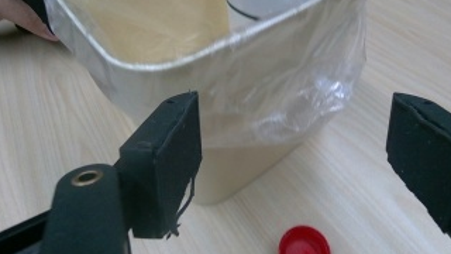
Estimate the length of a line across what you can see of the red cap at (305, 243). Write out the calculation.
Physical size ≈ 3.1 cm
Opposite edges: (279, 243), (327, 243)
Apparent size = 327 - 279 = 48 px
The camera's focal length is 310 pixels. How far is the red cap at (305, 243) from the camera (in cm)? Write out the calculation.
Depth = focal length * physical size / apparent size = 310 * 3.1 / 48 = 20.0 cm
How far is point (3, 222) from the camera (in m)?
0.214
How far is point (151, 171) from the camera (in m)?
0.066
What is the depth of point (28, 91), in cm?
29.9
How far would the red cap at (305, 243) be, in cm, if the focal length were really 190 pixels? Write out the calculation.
Depth = focal length * physical size / apparent size = 190 * 3.1 / 48 = 12.3 cm
